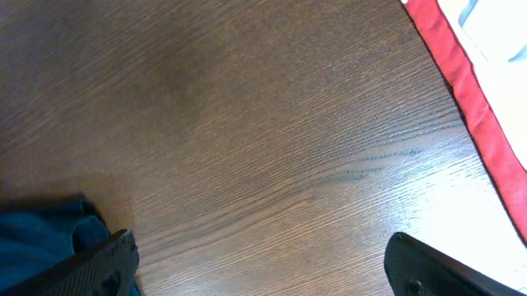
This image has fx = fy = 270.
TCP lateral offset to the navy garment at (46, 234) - 21.0 cm to the left
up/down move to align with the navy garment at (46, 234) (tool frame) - 11.4 cm down
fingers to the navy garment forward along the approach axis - 12.5 cm
